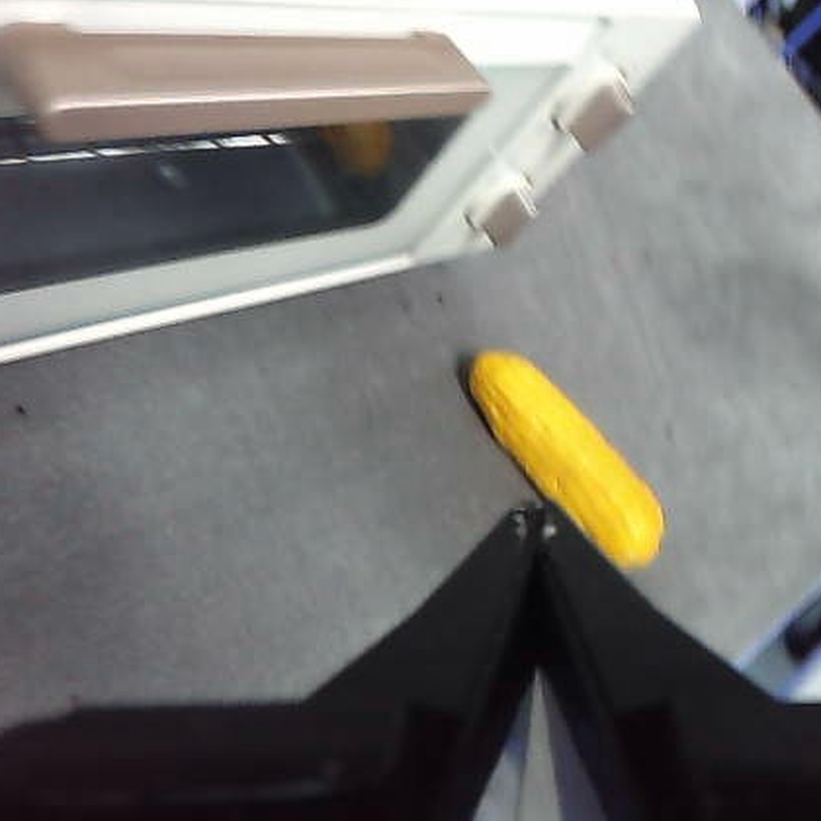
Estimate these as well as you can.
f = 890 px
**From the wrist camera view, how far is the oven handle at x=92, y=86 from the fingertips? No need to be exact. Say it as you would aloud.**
Six inches

